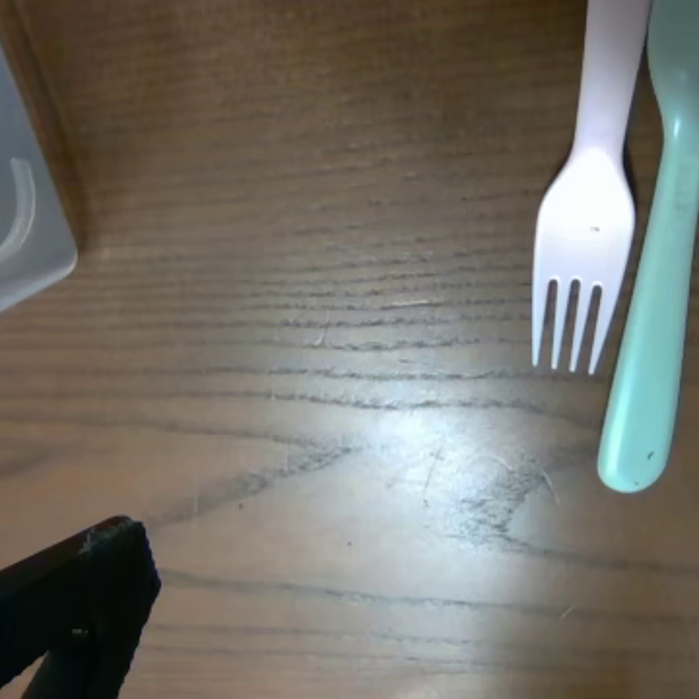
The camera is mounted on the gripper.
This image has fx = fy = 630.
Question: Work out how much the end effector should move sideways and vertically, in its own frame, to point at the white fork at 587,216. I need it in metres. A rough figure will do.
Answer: right: 0.04 and up: 0.03

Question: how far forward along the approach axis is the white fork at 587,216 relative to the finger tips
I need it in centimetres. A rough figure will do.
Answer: 9

